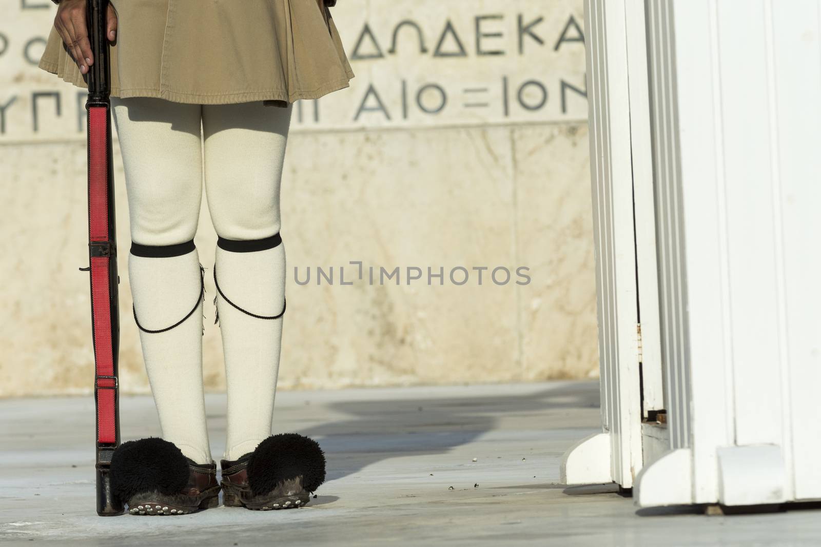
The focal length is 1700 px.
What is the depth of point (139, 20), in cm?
314.6
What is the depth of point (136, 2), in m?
3.148
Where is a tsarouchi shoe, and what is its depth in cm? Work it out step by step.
Location: (162, 479)
Endpoints: (111, 465), (218, 494)
Size in the image = √((218 − 111)² + (494 − 465)²) = 111 px
Real size ≈ 20.0 cm
Distance from the camera = focal length × real size / size in the image = 1700 × 20.0 / 111 = 306.3 cm
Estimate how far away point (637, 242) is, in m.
3.061
